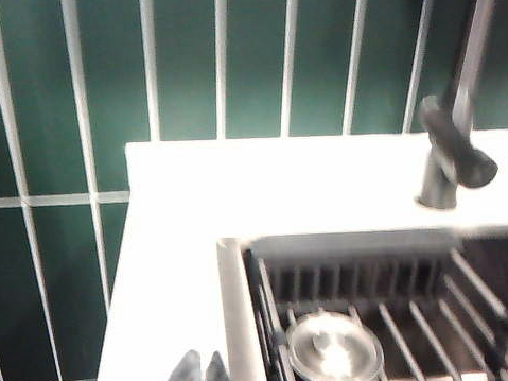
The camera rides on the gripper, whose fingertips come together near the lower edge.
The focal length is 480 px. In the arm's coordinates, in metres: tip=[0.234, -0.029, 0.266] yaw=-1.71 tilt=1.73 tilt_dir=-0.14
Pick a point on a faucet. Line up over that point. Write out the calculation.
Faucet: at (455, 163)
Where the gripper would land: below the picture
Offset right in the picture ≈ 0.200 m
Offset up in the picture ≈ 0.364 m
Picture right, in the arm's axes = (cos(yaw), sin(yaw)) = (cos(-1.71), sin(-1.71)) = (-0.139, -0.990)
Picture up, in the arm's axes = (-sin(yaw), cos(yaw)) = (0.990, -0.139)
Move = offset right × picture right + offset up × picture up = 0.200 × (-0.139, -0.990) + 0.364 × (0.990, -0.139) = (0.333, -0.249) m
Target = tip + move = (0.234, -0.029) + (0.333, -0.249) = (0.567, -0.278) m
Distance to move = √(0.333² + (-0.249)²) = 0.416 m
Already lined up (within 0.02 m)? 0.416 ≥ 0.02, so no
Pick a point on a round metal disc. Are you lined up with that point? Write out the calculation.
Round metal disc: at (334, 353)
Where the gripper would land: below the picture
Offset right in the picture ≈ 0.075 m
Offset up in the picture ≈ 0.262 m
Picture right, in the arm's axes = (cos(yaw), sin(yaw)) = (cos(-1.71), sin(-1.71)) = (-0.139, -0.990)
Picture up, in the arm's axes = (-sin(yaw), cos(yaw)) = (0.990, -0.139)
Move = offset right × picture right + offset up × picture up = 0.075 × (-0.139, -0.990) + 0.262 × (0.990, -0.139) = (0.249, -0.111) m
Target = tip + move = (0.234, -0.029) + (0.249, -0.111) = (0.483, -0.140) m
Distance to move = √(0.249² + (-0.111)²) = 0.273 m
Lined up (within 0.02 m)? 0.273 ≥ 0.02, so no
